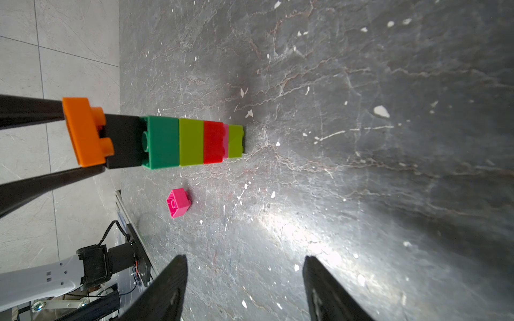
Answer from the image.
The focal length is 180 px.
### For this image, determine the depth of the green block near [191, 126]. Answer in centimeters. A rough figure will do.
about 13 cm

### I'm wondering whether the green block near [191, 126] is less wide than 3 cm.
yes

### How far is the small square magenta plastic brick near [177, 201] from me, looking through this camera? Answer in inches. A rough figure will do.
about 11 in

